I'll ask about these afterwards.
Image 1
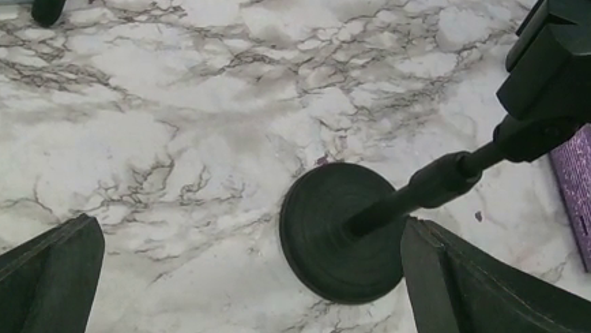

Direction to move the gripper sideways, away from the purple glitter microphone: left.
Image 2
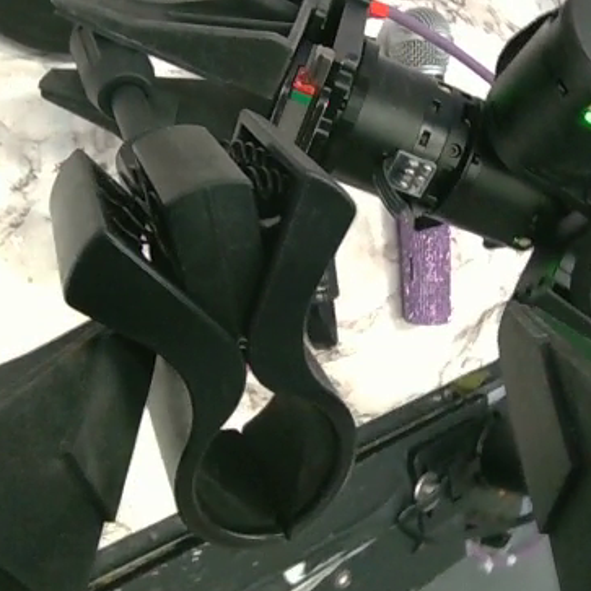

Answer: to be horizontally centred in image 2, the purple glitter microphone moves left.
